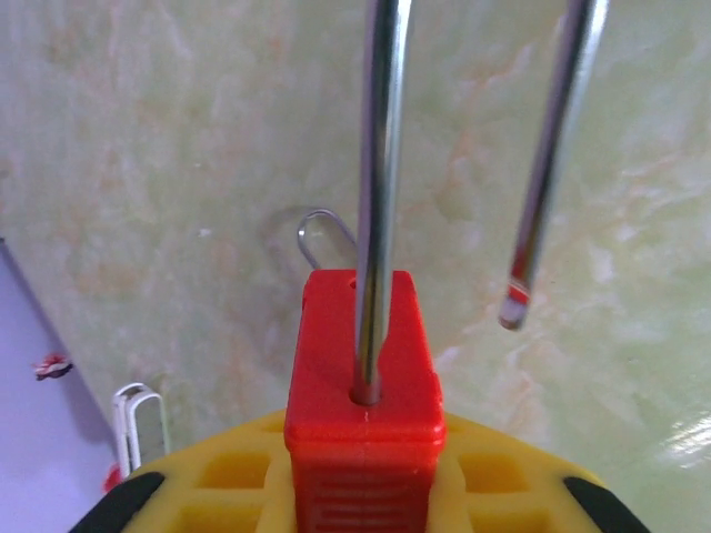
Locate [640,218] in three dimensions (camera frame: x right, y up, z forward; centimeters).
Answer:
(10.4, 1.7, 15.8)

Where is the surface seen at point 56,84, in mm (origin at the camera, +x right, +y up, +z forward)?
(-267, 162, 386)

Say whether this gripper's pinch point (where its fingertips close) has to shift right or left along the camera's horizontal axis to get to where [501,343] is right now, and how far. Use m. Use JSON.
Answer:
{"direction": "right", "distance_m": 0.065}

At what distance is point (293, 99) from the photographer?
0.237 metres

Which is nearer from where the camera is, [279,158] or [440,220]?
[440,220]

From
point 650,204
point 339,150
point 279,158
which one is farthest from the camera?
point 279,158

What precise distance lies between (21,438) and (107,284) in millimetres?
262

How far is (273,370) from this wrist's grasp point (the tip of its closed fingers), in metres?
0.210

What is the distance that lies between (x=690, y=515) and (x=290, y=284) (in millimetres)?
215

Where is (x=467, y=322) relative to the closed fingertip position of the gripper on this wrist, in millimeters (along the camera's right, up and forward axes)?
(51, 3, 110)

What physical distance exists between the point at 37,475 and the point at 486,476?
61.0cm

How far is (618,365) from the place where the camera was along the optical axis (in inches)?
6.78

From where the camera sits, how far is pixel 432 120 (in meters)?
0.195

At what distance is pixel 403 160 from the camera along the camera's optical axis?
20.7 cm

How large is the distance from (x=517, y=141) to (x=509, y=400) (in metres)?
0.116

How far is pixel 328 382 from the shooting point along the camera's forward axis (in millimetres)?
61

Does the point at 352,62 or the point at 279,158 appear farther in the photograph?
the point at 279,158

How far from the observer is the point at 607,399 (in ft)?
0.580

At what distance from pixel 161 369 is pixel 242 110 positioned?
0.799 ft

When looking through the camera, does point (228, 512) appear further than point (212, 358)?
No

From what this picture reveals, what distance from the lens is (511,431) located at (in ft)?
0.670

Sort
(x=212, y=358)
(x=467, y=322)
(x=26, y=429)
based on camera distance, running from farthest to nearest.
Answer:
(x=26, y=429) → (x=212, y=358) → (x=467, y=322)

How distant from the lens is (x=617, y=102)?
15.4 centimetres

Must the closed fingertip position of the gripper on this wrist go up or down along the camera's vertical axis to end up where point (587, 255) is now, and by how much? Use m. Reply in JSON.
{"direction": "up", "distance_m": 0.034}

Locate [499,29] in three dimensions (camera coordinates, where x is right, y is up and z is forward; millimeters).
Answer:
(57, 94, 171)

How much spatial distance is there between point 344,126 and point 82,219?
0.315m

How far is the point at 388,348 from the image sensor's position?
2.65 inches
